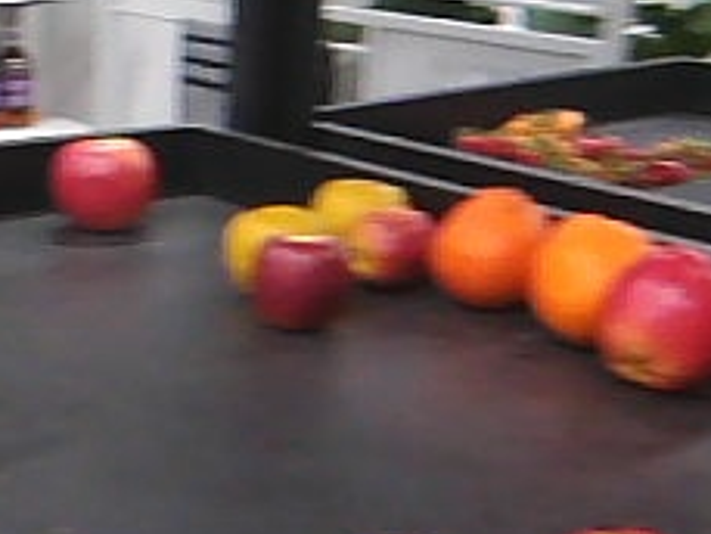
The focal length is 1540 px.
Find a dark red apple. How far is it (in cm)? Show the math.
Position in the image: (104, 175)
Edges: (51, 184), (156, 184)
Apparent size = 156 - 51 = 105 px
Actual size: about 9.8 cm
Distance from the camera = focal length * actual size / apparent size = 1540 * 9.8 / 105 = 143.7 cm
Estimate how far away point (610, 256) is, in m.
1.11
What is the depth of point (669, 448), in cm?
95.6
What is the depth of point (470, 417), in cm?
100.1
